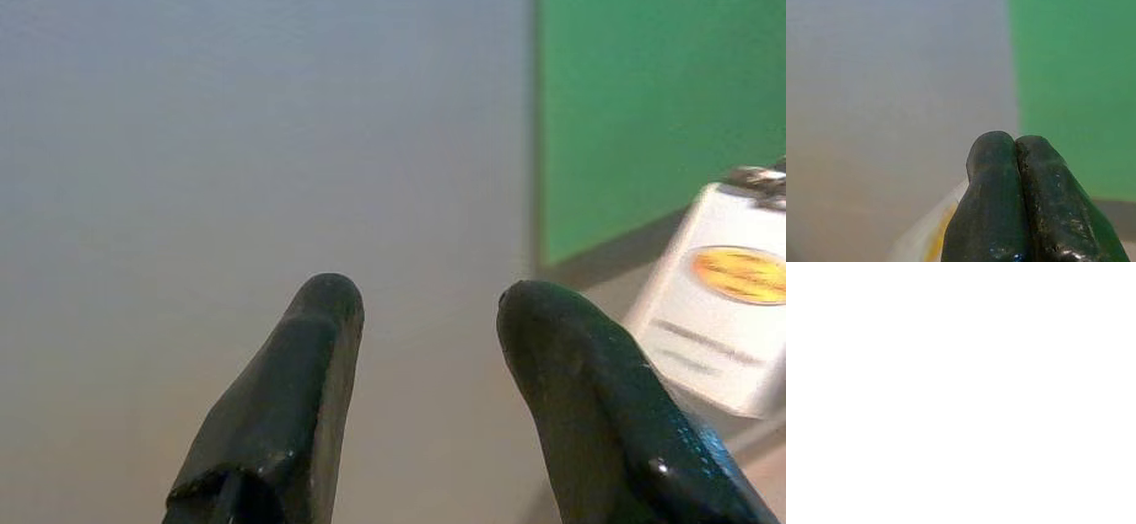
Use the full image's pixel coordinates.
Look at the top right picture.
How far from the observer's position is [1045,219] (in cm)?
6.1

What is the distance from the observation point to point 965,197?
0.228 ft

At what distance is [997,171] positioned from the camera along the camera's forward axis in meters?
0.072

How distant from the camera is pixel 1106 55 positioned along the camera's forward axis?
0.176 metres

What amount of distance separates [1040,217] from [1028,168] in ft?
0.050

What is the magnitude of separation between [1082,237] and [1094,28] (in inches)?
5.84

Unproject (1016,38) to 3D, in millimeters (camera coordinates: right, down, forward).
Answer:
(33, -55, 194)

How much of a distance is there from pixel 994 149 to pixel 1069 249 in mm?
33

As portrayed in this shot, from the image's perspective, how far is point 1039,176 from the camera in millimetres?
71

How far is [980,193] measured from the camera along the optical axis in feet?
0.218

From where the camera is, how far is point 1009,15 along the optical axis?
195 millimetres

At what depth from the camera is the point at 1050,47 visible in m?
0.188

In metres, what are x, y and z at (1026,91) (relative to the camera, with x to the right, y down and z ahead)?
(0.041, -0.025, 0.203)

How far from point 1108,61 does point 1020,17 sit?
0.056 metres
